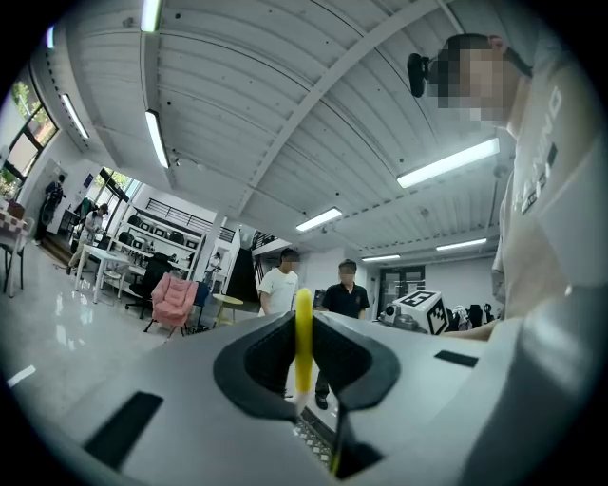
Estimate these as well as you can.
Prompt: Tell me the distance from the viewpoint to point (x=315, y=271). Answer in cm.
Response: 515 centimetres.

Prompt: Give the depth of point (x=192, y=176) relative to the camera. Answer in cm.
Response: 247 centimetres.

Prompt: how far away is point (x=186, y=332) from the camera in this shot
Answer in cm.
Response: 173 centimetres.

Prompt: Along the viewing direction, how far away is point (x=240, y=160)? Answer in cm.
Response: 203 centimetres.

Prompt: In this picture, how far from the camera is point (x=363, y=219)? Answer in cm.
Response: 280 centimetres.

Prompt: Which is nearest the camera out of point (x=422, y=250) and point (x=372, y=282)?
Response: Point (x=422, y=250).

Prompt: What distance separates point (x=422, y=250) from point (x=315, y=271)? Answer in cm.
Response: 358 centimetres.

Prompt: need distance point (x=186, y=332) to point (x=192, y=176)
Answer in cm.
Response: 305 centimetres.

